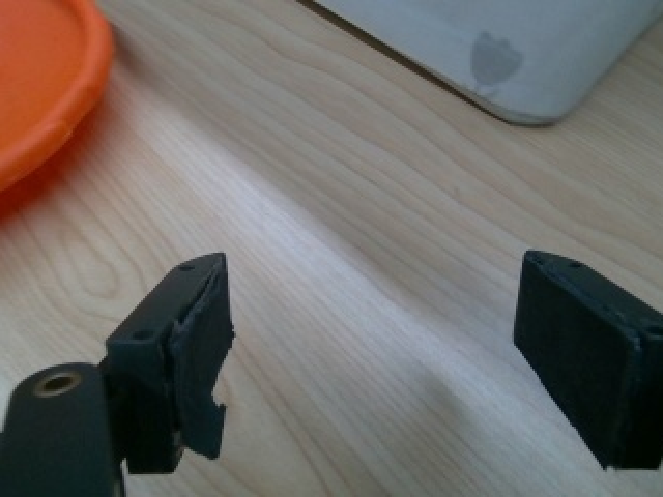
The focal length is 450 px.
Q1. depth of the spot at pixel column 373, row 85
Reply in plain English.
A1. Judging by eye, the spot at pixel column 373, row 85 is 7.1 in from the camera.

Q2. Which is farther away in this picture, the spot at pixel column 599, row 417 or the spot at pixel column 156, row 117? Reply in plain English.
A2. Given the spot at pixel column 599, row 417 and the spot at pixel column 156, row 117, the farther one from the lens is the spot at pixel column 156, row 117.

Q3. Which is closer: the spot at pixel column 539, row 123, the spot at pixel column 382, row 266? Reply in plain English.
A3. When the spot at pixel column 539, row 123 and the spot at pixel column 382, row 266 are compared by distance to the camera, the closer is the spot at pixel column 382, row 266.

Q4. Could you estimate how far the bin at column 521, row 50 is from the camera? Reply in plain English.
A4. The photo places the bin at column 521, row 50 at a depth of 5.9 in.

